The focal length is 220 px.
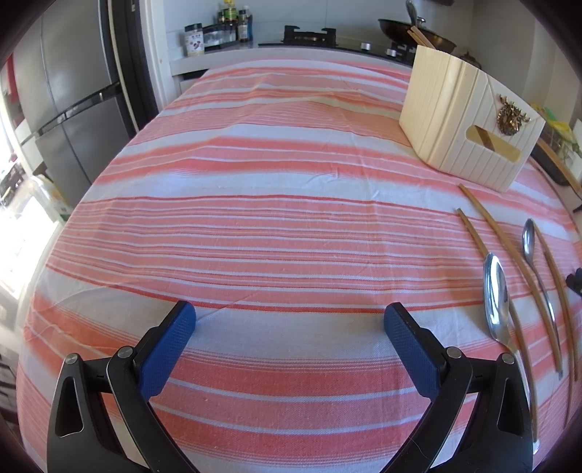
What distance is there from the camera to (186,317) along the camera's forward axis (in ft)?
0.315

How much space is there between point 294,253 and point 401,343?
7.7cm

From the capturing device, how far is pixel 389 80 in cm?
40.2

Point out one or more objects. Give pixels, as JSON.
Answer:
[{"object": "jar", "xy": [194, 39]}]

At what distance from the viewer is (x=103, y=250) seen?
127 millimetres

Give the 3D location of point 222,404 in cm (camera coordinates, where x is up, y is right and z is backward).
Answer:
(-7.6, -3.1, -8.1)

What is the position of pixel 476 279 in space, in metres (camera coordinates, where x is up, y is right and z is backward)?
(-0.028, 0.136, -0.119)

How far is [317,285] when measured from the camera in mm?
119

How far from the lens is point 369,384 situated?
0.087 metres

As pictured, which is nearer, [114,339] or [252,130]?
[114,339]

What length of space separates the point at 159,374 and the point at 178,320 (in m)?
0.029

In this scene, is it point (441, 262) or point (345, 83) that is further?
point (345, 83)

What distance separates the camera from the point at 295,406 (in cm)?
8.2

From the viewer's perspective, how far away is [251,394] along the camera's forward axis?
0.085m

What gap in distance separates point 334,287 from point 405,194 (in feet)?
0.347

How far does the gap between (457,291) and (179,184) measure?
0.222m

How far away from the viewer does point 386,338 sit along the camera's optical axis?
0.101 m

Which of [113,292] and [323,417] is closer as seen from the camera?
[323,417]
